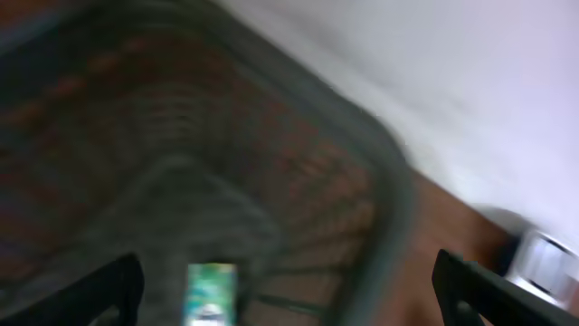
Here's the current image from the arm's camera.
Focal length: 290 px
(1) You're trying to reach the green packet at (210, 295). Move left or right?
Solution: left
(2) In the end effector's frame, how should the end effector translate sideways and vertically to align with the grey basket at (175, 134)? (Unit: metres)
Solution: left: 0.152, down: 0.064
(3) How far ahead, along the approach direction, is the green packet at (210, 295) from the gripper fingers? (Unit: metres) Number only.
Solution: 0.175
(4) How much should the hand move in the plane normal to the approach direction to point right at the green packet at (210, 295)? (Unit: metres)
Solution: left: 0.096, down: 0.226
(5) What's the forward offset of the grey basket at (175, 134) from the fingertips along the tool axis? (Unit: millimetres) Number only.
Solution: 295
